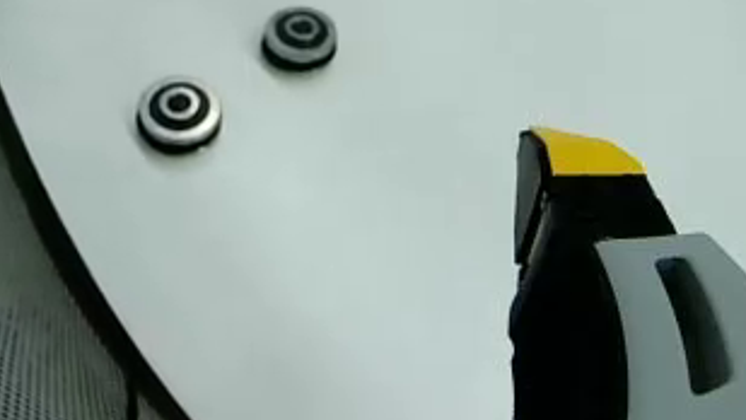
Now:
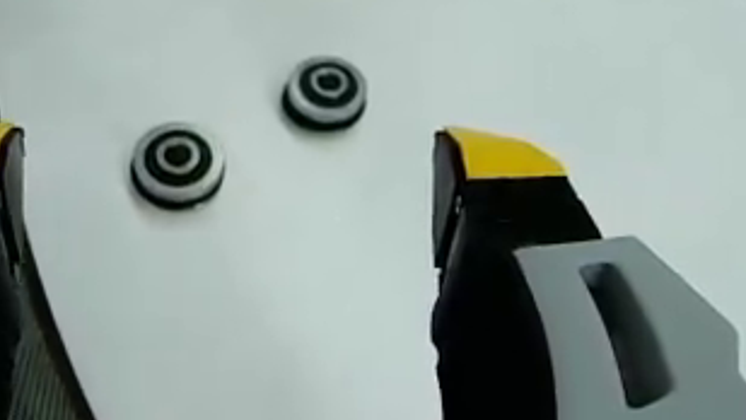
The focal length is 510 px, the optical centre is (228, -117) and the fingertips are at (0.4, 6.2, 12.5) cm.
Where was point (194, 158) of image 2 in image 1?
[194, 105]
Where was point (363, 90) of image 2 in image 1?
[333, 32]
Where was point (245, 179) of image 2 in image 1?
[238, 121]
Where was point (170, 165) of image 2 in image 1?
[173, 112]
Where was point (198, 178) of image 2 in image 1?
[198, 123]
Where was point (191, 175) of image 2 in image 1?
[193, 120]
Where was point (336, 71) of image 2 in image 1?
[307, 18]
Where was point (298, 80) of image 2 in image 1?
[274, 29]
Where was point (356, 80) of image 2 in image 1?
[325, 25]
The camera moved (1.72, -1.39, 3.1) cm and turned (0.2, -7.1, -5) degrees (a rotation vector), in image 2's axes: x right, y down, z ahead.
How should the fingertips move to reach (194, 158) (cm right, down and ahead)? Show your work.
Same point in image 1: (194, 105)
Lens distortion: too large to triangulate
Depth by eye ≈ 20.5 cm
Right of the camera ≈ -1.5 cm
Down from the camera ≈ 12.3 cm
Offset = (right, down, depth) − fingertips = (-1.5, 12.3, 20.5) − (0.4, 6.2, 12.5) = (-1.9, 6.1, 8.0) cm
Between the fingers? no
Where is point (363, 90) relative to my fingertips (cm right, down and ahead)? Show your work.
Same point in image 1: (333, 32)
Lens distortion: too large to triangulate
Depth by eye ≈ 24.3 cm
Right of the camera ≈ 7.0 cm
Down from the camera ≈ 10.7 cm
Offset = (right, down, depth) − fingertips = (7.0, 10.7, 24.3) − (0.4, 6.2, 12.5) = (6.6, 4.5, 11.8) cm
Between the fingers? no
